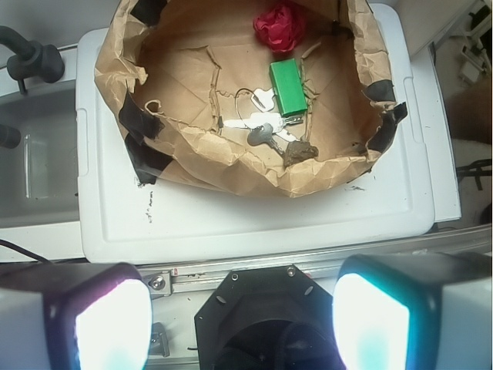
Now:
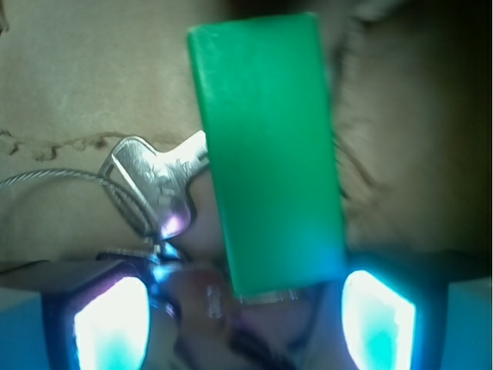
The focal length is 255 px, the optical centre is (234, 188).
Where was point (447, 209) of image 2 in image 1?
[337, 98]
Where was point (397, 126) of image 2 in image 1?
[319, 80]
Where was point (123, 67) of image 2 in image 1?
[254, 76]
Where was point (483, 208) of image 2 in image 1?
[350, 97]
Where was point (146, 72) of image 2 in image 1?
[259, 76]
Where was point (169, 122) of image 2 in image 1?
[265, 86]
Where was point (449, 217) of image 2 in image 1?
[339, 100]
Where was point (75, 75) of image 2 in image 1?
[243, 78]
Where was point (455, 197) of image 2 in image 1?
[339, 95]
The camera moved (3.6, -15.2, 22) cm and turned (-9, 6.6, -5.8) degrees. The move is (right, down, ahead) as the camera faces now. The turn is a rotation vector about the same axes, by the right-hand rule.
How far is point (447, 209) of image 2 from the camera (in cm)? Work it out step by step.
Match in image 1: (337, 98)
Lens distortion: too large to triangulate
Depth ≈ 7.6 cm
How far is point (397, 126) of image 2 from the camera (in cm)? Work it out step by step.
Match in image 1: (319, 80)
Lens distortion: too large to triangulate
Depth ≈ 7.3 cm
